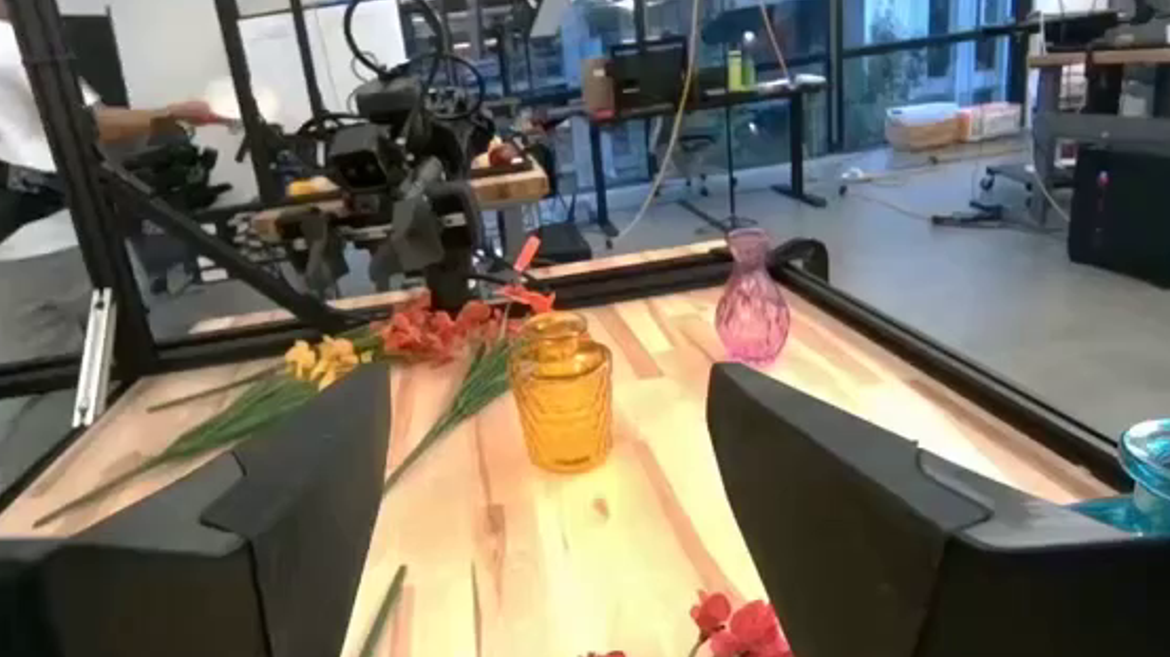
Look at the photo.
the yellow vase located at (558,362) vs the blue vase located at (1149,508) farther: the yellow vase
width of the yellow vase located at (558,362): 64 millimetres
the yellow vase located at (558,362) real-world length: 106 millimetres
